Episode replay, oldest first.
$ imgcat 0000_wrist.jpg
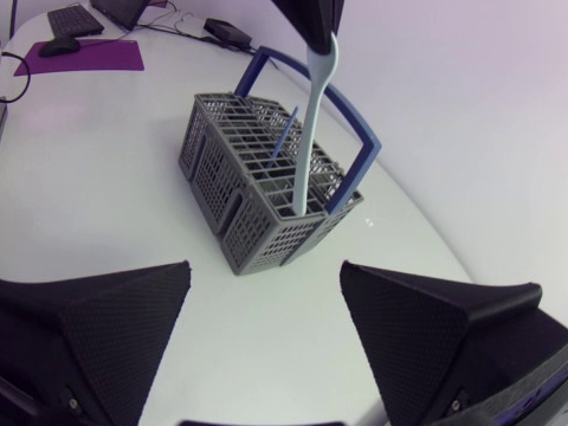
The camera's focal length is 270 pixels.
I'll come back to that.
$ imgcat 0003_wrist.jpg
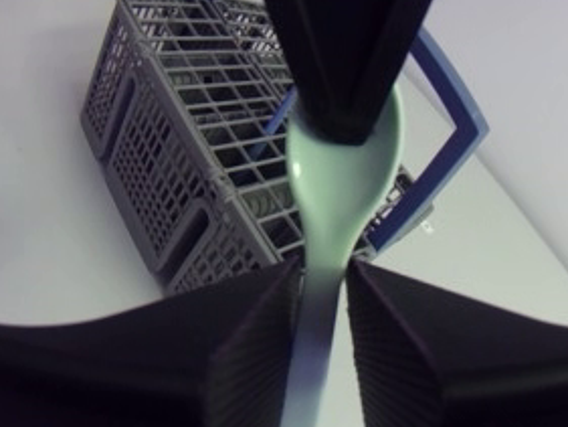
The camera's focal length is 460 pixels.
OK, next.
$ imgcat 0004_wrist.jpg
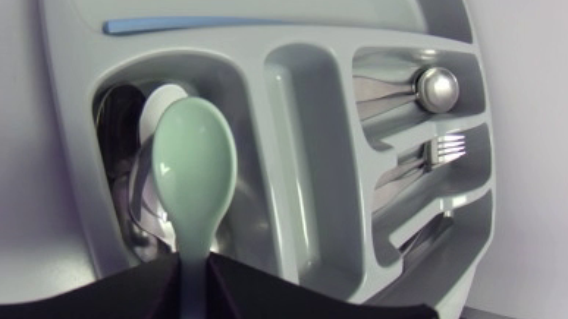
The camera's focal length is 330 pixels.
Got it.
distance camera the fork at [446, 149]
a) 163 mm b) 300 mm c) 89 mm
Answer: b) 300 mm
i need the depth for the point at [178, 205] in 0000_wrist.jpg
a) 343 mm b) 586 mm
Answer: a) 343 mm
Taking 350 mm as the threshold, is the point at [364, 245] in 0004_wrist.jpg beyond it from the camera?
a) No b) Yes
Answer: a) No
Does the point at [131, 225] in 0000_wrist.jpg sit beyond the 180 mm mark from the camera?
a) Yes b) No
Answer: a) Yes
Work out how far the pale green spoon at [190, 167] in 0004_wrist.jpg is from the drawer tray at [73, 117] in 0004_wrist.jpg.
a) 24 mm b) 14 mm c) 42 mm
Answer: c) 42 mm
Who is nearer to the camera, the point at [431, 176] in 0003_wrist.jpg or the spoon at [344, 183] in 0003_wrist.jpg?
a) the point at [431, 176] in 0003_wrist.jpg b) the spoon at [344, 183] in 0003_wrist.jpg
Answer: b) the spoon at [344, 183] in 0003_wrist.jpg
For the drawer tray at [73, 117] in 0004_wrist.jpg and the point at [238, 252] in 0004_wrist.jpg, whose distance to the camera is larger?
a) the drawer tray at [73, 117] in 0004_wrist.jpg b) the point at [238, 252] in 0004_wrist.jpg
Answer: b) the point at [238, 252] in 0004_wrist.jpg
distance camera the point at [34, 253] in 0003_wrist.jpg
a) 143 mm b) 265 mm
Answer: b) 265 mm
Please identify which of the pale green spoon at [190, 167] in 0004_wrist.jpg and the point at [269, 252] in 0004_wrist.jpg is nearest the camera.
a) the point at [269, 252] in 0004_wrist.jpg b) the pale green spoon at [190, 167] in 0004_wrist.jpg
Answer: b) the pale green spoon at [190, 167] in 0004_wrist.jpg
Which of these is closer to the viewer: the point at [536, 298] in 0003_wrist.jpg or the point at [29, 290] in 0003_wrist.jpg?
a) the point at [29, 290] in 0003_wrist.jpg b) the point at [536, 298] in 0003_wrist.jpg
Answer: a) the point at [29, 290] in 0003_wrist.jpg
